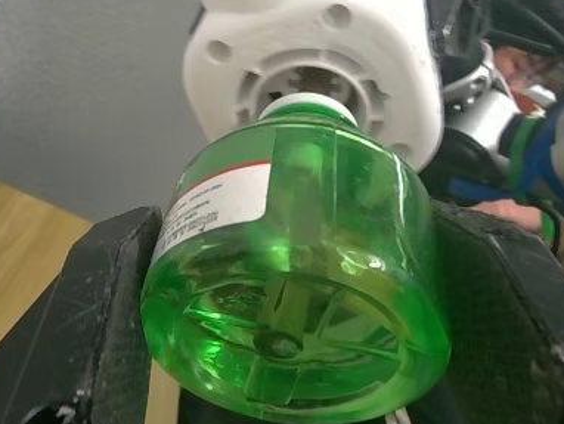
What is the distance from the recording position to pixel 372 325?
8.0 centimetres

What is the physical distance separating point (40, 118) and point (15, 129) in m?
0.033

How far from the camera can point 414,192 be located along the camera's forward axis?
8.9 centimetres

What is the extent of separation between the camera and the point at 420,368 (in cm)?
8.4

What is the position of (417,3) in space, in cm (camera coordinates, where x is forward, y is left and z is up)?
(12.1, -2.8, 4.3)

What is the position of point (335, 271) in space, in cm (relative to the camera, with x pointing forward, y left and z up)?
(7.3, -0.6, -0.7)

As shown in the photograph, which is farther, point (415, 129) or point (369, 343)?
point (415, 129)

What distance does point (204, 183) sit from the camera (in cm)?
8.4

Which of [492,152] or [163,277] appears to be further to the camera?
[492,152]

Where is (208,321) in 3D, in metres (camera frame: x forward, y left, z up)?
(0.083, 0.010, -0.015)

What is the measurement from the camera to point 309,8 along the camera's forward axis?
107 mm

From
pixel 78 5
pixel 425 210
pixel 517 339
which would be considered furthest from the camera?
pixel 78 5

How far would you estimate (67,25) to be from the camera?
633 mm

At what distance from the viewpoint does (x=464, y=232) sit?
8.2 centimetres

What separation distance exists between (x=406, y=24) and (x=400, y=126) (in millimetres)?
21

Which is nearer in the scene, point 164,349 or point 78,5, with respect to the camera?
point 164,349

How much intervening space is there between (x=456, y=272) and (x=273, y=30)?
0.186 ft

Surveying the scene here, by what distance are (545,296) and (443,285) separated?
0.062 feet

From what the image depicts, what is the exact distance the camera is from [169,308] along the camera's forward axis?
8.1 centimetres

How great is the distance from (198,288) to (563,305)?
4.3 centimetres

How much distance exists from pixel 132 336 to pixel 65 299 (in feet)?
0.040

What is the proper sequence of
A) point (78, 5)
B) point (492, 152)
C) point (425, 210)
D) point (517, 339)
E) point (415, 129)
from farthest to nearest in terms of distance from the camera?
point (78, 5) > point (492, 152) > point (415, 129) > point (425, 210) > point (517, 339)

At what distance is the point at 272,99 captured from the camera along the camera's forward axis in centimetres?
12.2
